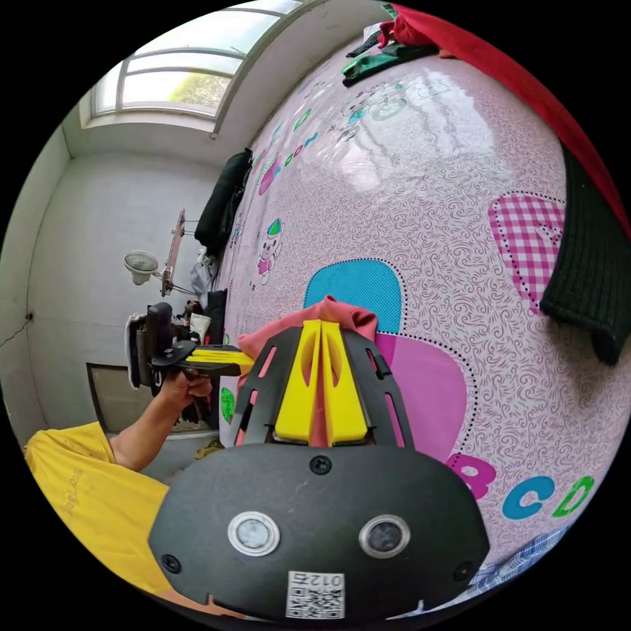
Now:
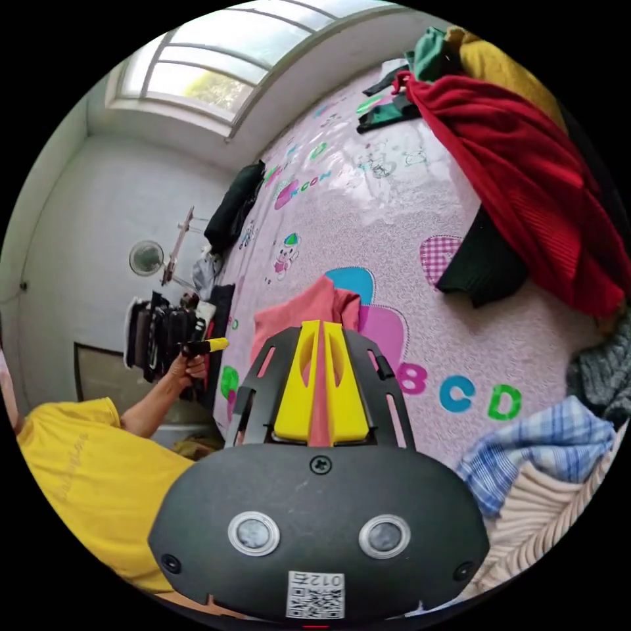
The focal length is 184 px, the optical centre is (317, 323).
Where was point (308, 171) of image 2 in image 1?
[292, 143]
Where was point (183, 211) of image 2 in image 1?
[175, 216]
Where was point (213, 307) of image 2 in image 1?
[206, 319]
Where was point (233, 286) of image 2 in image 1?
[225, 292]
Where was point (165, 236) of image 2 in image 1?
[159, 244]
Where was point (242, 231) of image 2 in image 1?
[232, 227]
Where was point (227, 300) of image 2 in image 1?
[220, 309]
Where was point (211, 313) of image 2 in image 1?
[205, 326]
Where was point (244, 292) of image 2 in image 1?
[233, 300]
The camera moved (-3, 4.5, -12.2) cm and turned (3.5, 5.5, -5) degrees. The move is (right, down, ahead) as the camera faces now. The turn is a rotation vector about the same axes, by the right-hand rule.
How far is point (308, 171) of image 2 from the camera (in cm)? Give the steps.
Match in image 1: (292, 143)
Lens distortion: too large to triangulate
Estimated depth ≈ 47.8 cm
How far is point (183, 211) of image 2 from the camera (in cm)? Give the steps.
Match in image 1: (175, 216)
Lens distortion: too large to triangulate
Estimated depth ≈ 132.7 cm
